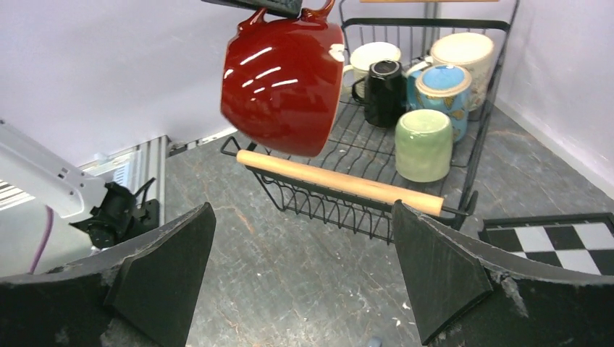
With respect to the fingertips, the blue cup at (438, 84) shows up on the right side of the frame.
Centring the light green cup at (423, 133) horizontally in the photo means moving it to the left.
